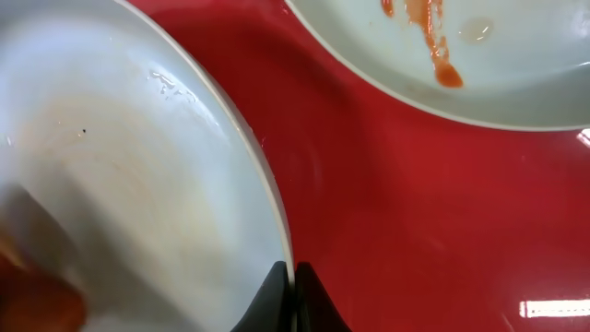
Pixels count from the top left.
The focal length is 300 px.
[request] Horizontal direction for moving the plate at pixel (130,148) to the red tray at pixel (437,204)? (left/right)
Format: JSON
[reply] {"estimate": "right"}
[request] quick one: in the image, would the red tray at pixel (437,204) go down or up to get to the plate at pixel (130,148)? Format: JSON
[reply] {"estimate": "up"}
